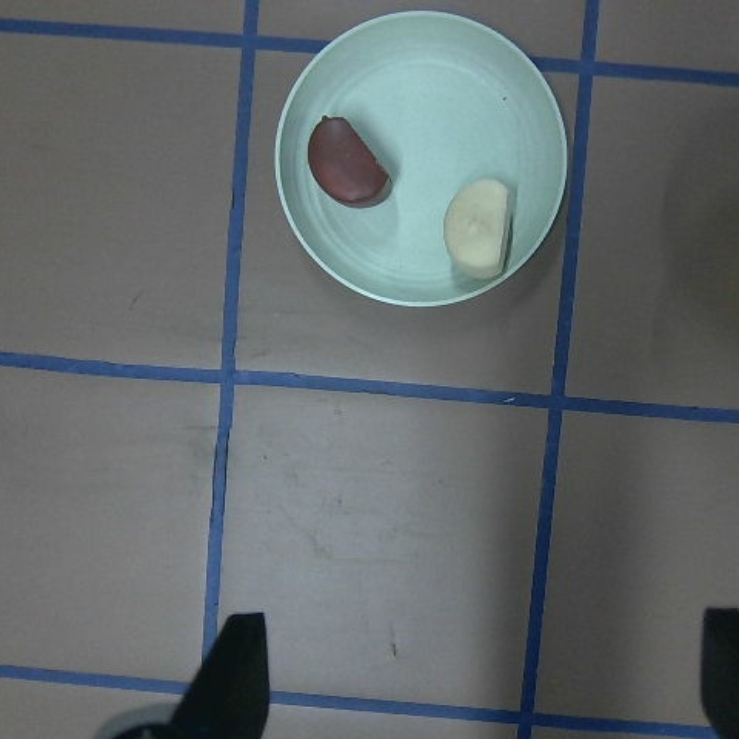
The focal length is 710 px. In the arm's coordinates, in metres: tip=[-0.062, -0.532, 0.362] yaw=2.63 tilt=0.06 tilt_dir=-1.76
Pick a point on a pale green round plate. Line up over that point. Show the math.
Pale green round plate: pixel (445, 100)
Spot straight below the gripper: (452, 427)
Error right in the picture ≈ -0.002 m
Error up in the picture ≈ 0.234 m
Picture right, in the arm's axes = (cos(yaw), sin(yaw)) = (cos(2.63), sin(2.63)) = (-0.872, 0.490)
Picture up, in the arm's axes = (-sin(yaw), cos(yaw)) = (-0.490, -0.872)
Move = error right × picture right + error up × picture up = -0.002 × (-0.872, 0.490) + 0.234 × (-0.490, -0.872) = (-0.113, -0.205) m
New position = tip + move = (-0.062, -0.532) + (-0.113, -0.205) = (-0.175, -0.737) m
Length of the move = √((-0.113)² + (-0.205)²) = 0.234 m
Lined up before moving (within 0.02 m)? 0.234 ≥ 0.02, so no
